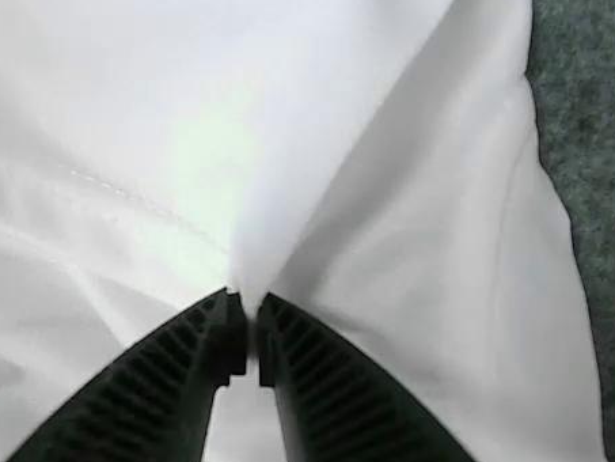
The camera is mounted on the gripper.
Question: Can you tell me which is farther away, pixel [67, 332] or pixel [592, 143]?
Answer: pixel [67, 332]

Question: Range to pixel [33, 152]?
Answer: ~15.1 cm

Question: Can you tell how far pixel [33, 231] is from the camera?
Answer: ~15.5 cm

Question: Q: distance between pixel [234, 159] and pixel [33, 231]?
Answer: ~5.6 cm

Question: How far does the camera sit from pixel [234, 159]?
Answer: ~14.6 cm

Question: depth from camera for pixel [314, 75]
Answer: ~13.7 cm

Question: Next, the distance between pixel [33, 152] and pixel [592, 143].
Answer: ~13.0 cm

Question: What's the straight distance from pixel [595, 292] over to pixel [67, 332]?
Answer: ~12.9 cm

